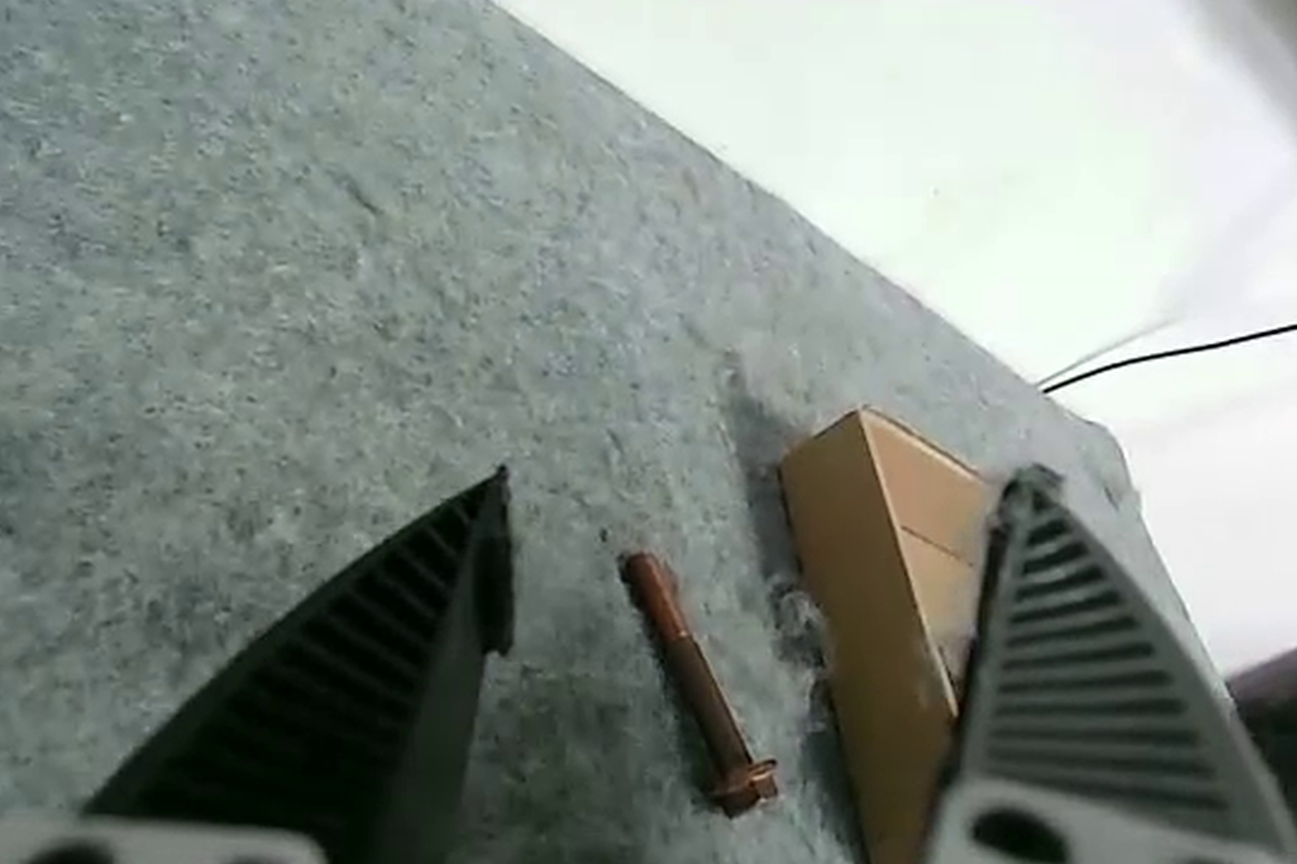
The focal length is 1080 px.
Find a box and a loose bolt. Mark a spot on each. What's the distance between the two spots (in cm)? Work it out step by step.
Box: at (889, 617), depth ≈ 33.9 cm
Loose bolt: at (696, 677), depth ≈ 29.2 cm
Gap in the image plane ≈ 6.5 cm
Depth gap = 33.9 − 29.2 = 4.7 cm
Distance = √(gap in the image plane² + depth gap²) = √(6.5² + 4.7²) = 8.0 cm
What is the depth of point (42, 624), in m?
0.190
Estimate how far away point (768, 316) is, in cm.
47.4
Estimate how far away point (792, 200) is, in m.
0.567
